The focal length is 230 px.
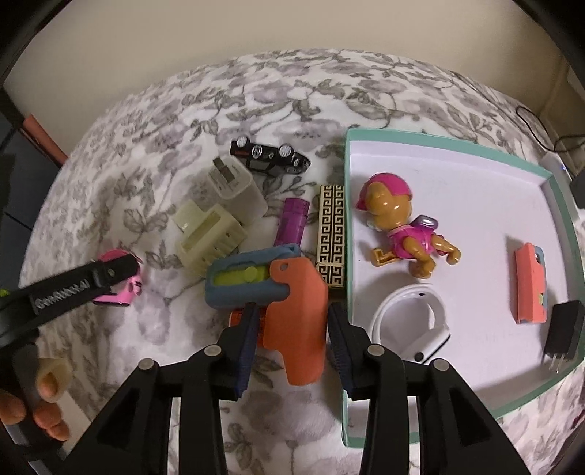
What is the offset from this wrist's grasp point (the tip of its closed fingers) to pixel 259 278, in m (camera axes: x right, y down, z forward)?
(-0.021, -0.020, 0.006)

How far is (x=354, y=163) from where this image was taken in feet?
0.61

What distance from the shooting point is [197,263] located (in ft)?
0.50

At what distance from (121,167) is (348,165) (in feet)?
1.10

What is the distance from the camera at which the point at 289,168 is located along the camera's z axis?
0.581 ft

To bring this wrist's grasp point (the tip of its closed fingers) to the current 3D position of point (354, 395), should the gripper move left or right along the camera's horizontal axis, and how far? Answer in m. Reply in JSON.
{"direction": "right", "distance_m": 0.021}

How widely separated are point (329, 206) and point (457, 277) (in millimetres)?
115

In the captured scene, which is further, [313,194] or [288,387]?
[313,194]

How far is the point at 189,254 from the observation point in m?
0.15

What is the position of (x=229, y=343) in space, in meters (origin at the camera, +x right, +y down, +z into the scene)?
(-0.025, 0.038, 0.085)

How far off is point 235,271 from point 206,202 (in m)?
0.09

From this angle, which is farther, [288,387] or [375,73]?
[375,73]

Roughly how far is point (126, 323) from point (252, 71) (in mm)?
416

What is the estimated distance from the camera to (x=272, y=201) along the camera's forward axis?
188 millimetres

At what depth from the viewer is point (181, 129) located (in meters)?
0.26

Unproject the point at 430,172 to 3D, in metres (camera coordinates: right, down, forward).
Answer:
(0.129, -0.074, 0.170)

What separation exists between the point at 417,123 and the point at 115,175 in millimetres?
420

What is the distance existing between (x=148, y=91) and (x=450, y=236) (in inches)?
27.22

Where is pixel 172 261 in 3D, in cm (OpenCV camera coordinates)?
(-10.8, 0.9, 18.4)

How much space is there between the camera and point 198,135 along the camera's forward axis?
243mm

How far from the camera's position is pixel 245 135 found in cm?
22.5

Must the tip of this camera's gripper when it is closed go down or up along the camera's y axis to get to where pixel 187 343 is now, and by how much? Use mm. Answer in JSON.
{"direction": "down", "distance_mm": 37}

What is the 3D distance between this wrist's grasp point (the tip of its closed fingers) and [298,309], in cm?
1.7

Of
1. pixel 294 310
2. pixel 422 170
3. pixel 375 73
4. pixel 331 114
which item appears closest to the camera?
pixel 294 310

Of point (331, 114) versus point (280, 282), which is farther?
point (331, 114)

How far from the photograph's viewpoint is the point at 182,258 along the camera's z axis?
151mm

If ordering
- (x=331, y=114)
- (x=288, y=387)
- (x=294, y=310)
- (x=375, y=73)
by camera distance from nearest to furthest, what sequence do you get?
1. (x=294, y=310)
2. (x=288, y=387)
3. (x=331, y=114)
4. (x=375, y=73)
